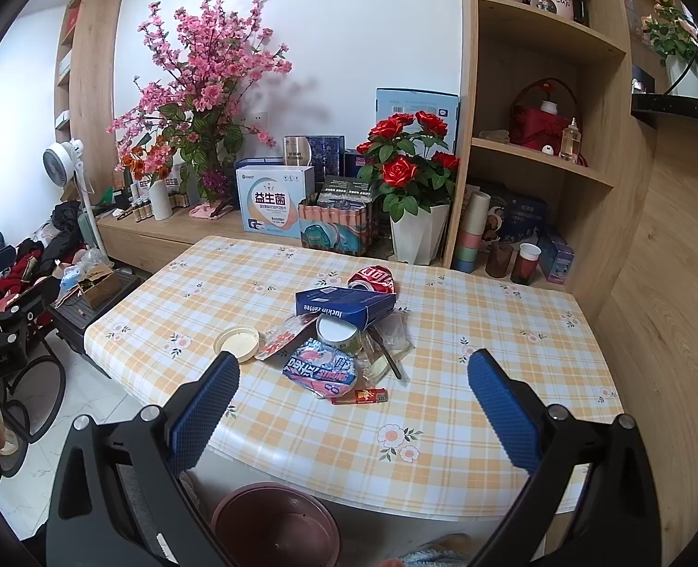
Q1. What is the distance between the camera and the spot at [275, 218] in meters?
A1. It's about 0.925 meters away.

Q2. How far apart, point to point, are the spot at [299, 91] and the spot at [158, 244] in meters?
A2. roughly 0.887 meters

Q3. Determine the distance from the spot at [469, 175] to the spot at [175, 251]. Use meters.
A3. Close to 1.178 meters.

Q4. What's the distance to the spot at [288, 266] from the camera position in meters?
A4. Looks like 0.740 meters.

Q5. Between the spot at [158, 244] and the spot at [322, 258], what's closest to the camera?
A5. The spot at [322, 258] is nearer.

